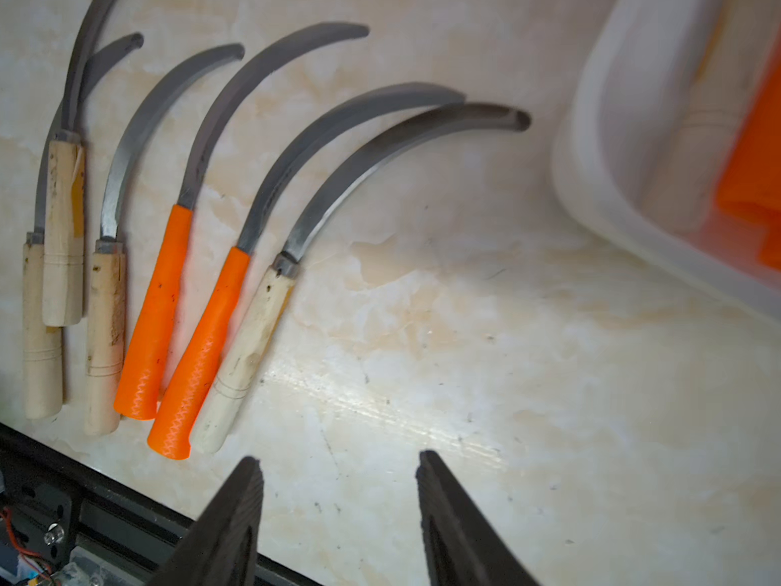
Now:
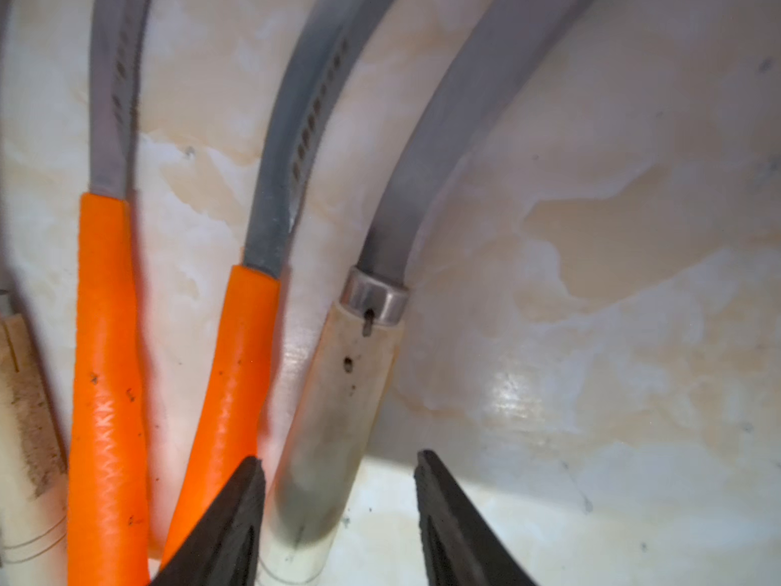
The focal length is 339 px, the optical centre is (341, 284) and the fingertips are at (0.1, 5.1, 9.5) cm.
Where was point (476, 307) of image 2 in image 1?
[328, 280]
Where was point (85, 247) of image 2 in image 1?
[169, 227]
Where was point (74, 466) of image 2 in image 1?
[138, 328]
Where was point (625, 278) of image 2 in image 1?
[383, 276]
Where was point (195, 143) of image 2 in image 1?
[226, 193]
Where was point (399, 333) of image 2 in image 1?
[293, 282]
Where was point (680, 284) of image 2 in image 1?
[401, 282]
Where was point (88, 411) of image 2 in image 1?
[152, 302]
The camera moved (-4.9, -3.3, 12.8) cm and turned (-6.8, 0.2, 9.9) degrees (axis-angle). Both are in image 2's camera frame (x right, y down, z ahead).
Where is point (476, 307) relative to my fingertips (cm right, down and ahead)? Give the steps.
Same point in image 1: (328, 280)
Lens distortion: small
Without the rotation = (328, 280) rotated by (6.8, -0.2, -9.9) degrees = (323, 242)
Disparity in x = 323 − 476 = -153 px
Pixels from centre = 323 − 341 = -18 px
Depth = (focal length × move right − pixels from centre × move ahead) ÷ disparity = (339 × (-4.9) − (-18) × 12.8) ÷ (-153) = (-1661.1 − (-230.4)) ÷ (-153) = -1430.7 ÷ (-153) = 9.4 cm
Right of the camera = (x − centre x) × depth ÷ focal length = (476 − 341) × 9.4 ÷ 339 = 3.7 cm
Down from the camera = (y − centre y) × depth ÷ focal length = (307 − 284) × 9.4 ÷ 339 = 0.6 cm
Offset = (right, down, depth) − fingertips = (3.7, 0.6, 9.4) − (0.1, 5.1, 9.5) = (3.6, -4.5, -0.1) cm
Is that point where the fingertips would close? no
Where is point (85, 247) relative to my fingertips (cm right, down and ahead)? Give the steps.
Same point in image 1: (169, 227)
Lens distortion: small
Without the rotation = (169, 227) rotated by (6.8, -0.2, -9.9) degrees = (153, 216)
Disparity in x = 153 − 85 = 68 px
Pixels from centre = 153 − 341 = -188 px
Depth = (focal length × move right − pixels from centre × move ahead) ÷ disparity = (339 × (-4.9) − (-188) × 12.8) ÷ 68 = (-1661.1 − (-2406.4)) ÷ 68 = 745.3 ÷ 68 = 11.0 cm
Right of the camera = (x − centre x) × depth ÷ focal length = (85 − 341) × 11.0 ÷ 339 = -8.3 cm
Down from the camera = (y − centre y) × depth ÷ focal length = (247 − 284) × 11.0 ÷ 339 = -1.2 cm
Offset = (right, down, depth) − fingertips = (-8.3, -1.2, 11.0) − (0.1, 5.1, 9.5) = (-8.4, -6.3, 1.5) cm
Is that point where the fingertips would close? no
